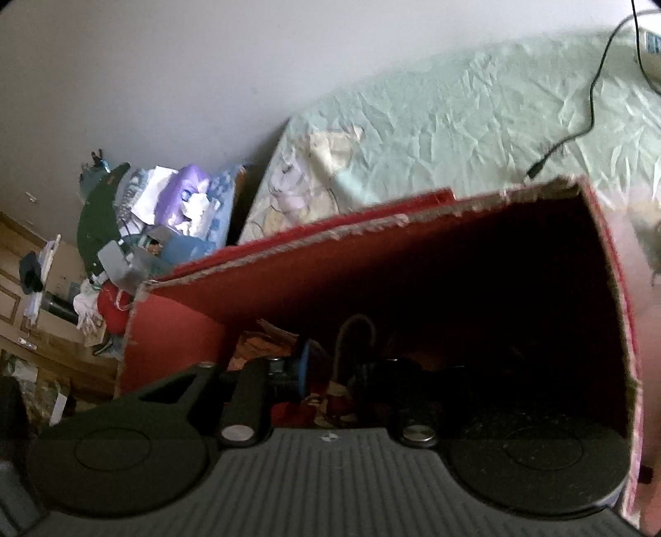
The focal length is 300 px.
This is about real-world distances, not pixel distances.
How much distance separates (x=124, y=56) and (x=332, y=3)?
428 mm

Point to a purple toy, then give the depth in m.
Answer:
(185, 194), 0.541 m

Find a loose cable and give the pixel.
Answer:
(578, 132)

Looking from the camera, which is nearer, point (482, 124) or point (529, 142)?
point (529, 142)

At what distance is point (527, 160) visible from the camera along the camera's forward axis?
0.745ft

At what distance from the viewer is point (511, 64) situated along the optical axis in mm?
285

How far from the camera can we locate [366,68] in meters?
0.41

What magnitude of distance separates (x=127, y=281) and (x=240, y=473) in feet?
1.80

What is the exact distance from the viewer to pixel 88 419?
1.87 inches

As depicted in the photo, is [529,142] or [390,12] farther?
[390,12]

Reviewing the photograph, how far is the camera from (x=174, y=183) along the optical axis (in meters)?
0.55

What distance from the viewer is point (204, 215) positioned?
1.714 ft

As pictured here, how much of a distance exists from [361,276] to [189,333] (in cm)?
18.0

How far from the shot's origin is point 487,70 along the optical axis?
30.3 centimetres

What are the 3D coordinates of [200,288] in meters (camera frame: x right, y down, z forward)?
(-0.092, 0.015, 0.202)

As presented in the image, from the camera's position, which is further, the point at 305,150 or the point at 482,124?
the point at 305,150

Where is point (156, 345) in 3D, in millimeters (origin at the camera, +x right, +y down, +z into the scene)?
(-145, 64, 221)

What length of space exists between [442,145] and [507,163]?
0.251 ft

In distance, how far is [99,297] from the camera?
1.939ft
